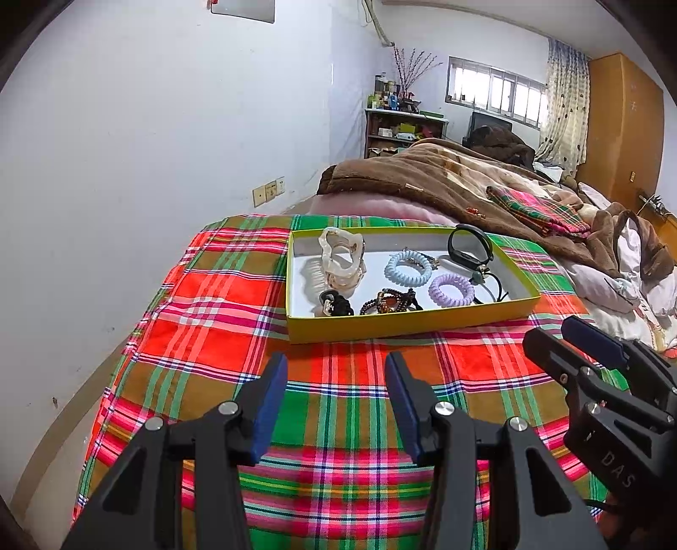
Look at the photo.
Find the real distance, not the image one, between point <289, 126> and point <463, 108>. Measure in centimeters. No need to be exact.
188 cm.

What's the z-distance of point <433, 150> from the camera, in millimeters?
989 mm.

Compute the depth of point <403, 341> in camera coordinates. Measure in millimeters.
228 mm.

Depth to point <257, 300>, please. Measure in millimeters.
262 mm.

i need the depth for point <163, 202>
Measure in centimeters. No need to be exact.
72 cm.

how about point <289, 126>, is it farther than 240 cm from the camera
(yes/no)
No.

